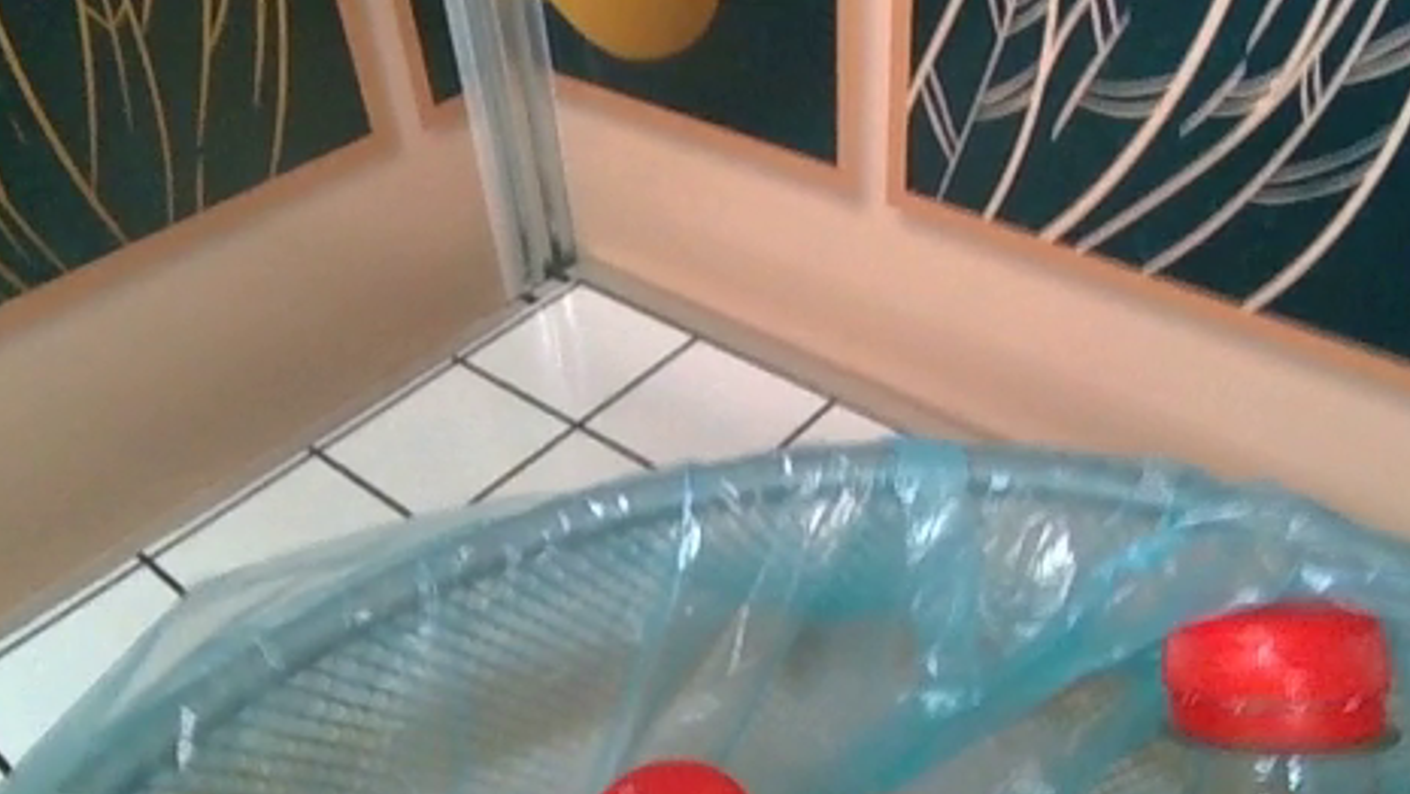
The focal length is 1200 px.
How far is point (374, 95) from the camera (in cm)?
68.3
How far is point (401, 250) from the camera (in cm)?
74.0
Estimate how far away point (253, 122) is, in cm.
63.3
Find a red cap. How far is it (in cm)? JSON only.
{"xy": [1290, 674], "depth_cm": 16.7}
